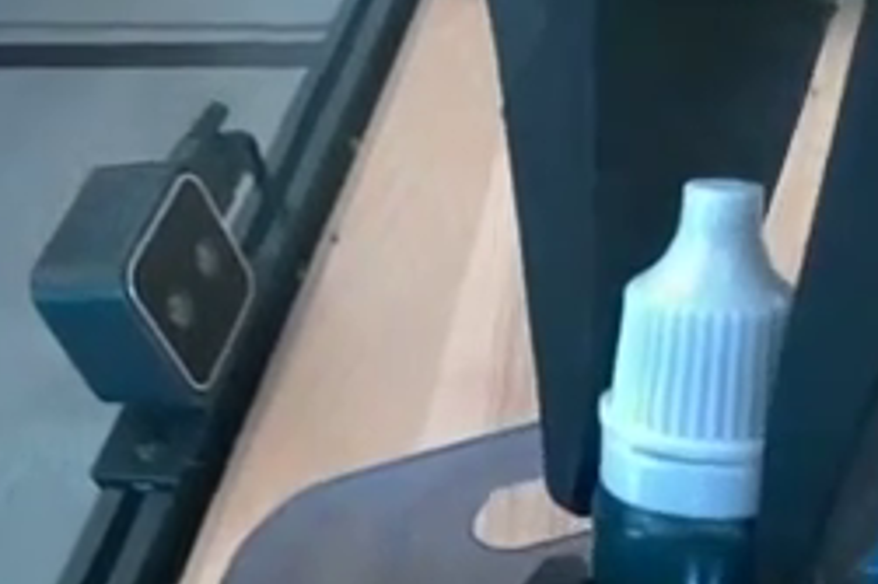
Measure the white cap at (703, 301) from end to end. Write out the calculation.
Real size ≈ 2.9 cm
Opposite edges: (669, 514), (723, 179)
Apparent size = sqrt((723 - 669)^2 + (514 - 179)^2) = 339 px
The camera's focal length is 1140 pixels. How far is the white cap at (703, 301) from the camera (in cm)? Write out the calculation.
Depth = focal length * real size / apparent size = 1140 * 2.9 / 339 = 9.8 cm
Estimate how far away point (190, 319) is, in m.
0.273
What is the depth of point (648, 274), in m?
0.098
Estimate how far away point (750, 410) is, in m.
0.094
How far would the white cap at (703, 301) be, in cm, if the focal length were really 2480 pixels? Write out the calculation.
Depth = focal length * real size / apparent size = 2480 * 2.9 / 339 = 21.2 cm
